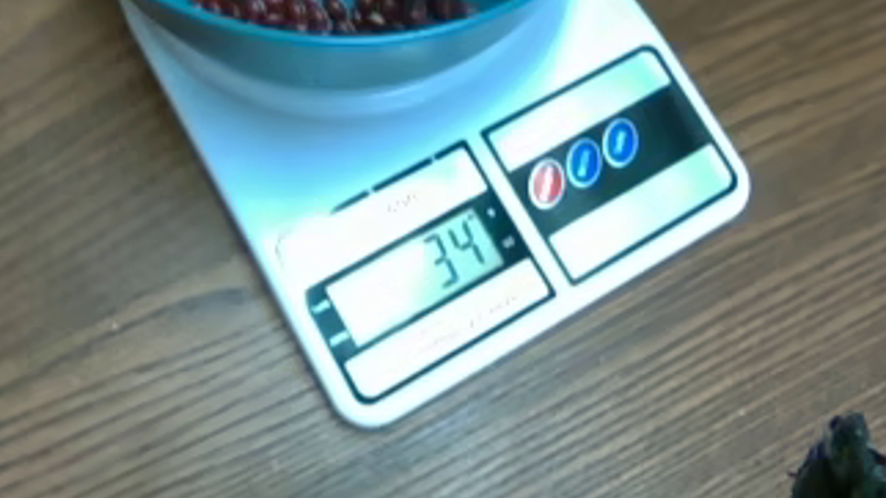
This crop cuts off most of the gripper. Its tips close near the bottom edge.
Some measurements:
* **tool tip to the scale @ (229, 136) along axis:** 18.0 cm
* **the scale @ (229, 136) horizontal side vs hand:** Left
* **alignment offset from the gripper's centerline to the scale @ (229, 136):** 4.7 cm left, 4.1 cm down
